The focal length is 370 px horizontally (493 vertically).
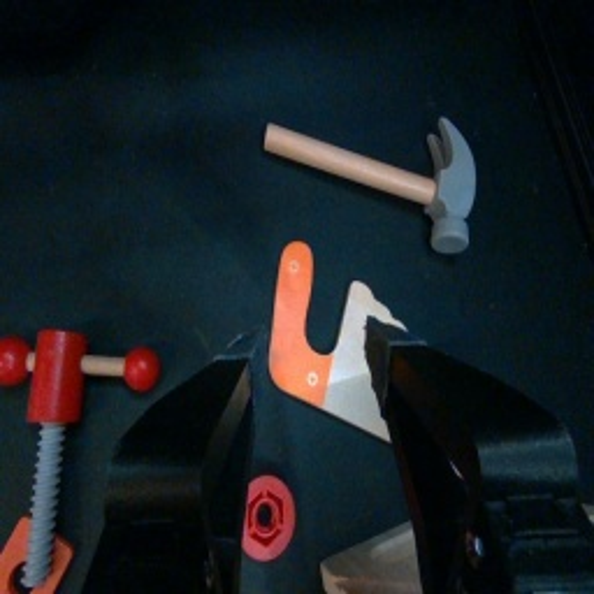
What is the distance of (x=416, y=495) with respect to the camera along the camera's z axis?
10.5 cm

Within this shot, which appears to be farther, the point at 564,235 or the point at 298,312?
the point at 564,235

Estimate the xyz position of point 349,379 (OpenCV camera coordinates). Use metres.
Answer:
(0.036, 0.045, 0.261)

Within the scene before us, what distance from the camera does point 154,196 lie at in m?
0.26

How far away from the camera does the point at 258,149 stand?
28.4cm

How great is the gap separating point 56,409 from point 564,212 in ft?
1.42

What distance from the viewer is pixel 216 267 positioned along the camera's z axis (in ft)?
0.84

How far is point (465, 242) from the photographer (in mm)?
291

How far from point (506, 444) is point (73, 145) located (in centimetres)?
28.6

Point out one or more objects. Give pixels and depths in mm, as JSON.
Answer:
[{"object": "red bolt", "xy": [59, 372], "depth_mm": 202}, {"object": "orange strip", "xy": [295, 314], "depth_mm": 262}, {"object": "hammer", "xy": [395, 168], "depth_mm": 292}]

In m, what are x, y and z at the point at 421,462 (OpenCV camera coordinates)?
(0.037, 0.038, 0.110)

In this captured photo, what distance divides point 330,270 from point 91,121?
190 mm

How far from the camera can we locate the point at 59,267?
232 mm

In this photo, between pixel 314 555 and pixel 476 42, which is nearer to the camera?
pixel 314 555

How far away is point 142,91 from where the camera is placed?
0.892 ft

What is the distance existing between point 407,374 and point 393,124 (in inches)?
10.23

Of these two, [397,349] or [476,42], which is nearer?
[397,349]

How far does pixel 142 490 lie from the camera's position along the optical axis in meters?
0.07
